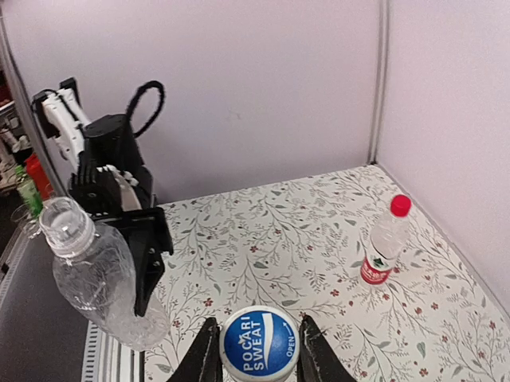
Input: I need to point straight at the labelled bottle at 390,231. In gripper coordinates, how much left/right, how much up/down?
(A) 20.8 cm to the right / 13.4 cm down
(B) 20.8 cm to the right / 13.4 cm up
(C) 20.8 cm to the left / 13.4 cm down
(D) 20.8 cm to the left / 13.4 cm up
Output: (A) 20.8 cm to the right / 13.4 cm down
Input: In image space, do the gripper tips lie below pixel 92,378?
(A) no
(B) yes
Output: (A) no
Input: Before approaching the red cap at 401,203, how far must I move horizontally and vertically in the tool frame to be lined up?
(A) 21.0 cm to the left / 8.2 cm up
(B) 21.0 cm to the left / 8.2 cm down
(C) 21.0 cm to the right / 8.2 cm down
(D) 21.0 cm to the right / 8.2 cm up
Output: (C) 21.0 cm to the right / 8.2 cm down
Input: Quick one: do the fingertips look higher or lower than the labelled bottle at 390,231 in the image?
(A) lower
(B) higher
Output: (A) lower
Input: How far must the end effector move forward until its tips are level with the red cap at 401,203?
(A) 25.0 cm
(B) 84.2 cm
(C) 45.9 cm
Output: (A) 25.0 cm
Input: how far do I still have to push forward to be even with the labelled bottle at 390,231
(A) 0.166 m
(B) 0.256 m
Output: (B) 0.256 m
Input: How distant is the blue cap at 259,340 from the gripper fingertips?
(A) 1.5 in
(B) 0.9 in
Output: (B) 0.9 in
